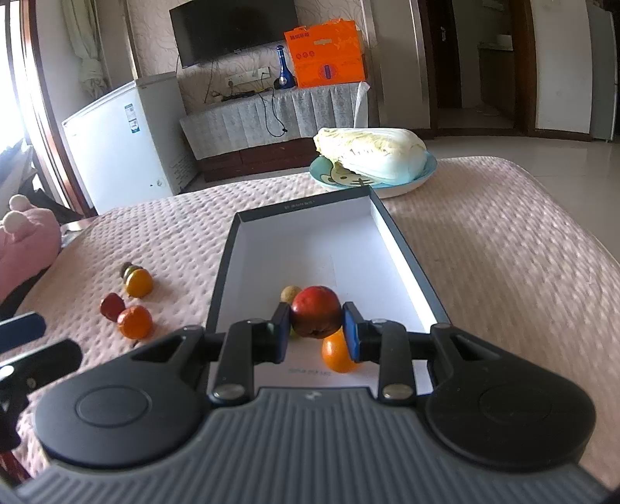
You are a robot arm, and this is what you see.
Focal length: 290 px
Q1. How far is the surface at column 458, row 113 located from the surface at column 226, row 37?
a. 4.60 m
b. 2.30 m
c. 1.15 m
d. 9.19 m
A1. b.

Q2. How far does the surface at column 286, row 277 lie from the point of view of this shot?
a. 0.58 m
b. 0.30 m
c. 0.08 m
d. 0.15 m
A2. b.

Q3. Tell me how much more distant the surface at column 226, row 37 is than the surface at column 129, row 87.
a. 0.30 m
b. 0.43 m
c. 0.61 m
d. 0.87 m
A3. a.

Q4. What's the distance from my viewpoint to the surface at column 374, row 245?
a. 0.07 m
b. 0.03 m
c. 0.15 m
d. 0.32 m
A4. d.

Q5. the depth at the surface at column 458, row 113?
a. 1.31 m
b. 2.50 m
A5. b.

